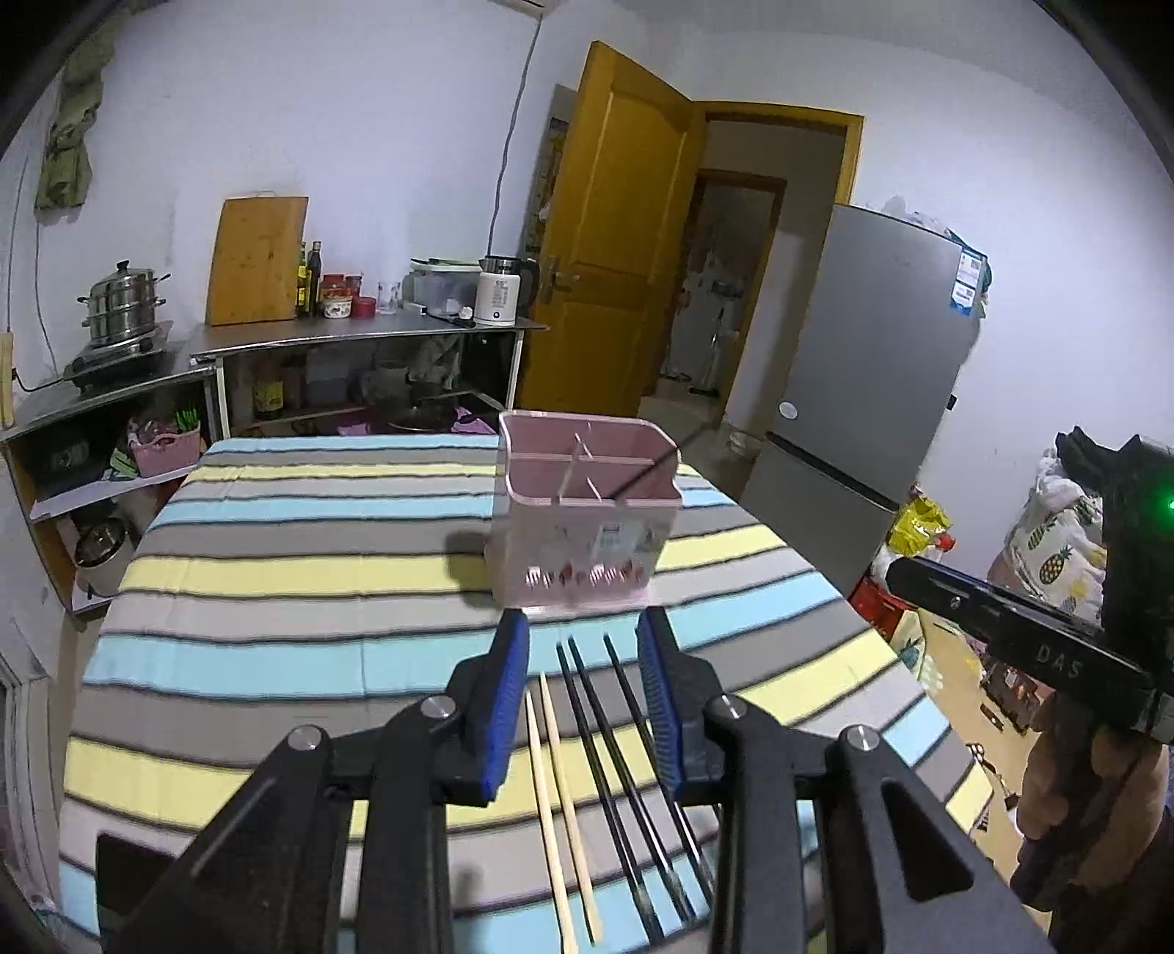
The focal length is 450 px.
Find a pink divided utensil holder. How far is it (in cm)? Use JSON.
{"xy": [564, 544], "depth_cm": 35.4}
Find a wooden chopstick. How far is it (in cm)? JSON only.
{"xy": [552, 733], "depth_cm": 27.3}
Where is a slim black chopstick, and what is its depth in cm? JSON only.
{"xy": [625, 853], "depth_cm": 20.8}
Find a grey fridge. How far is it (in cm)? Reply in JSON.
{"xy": [890, 329], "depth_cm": 94.7}
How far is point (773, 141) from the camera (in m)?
2.23
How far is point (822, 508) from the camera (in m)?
1.22
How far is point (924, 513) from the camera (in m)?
1.16
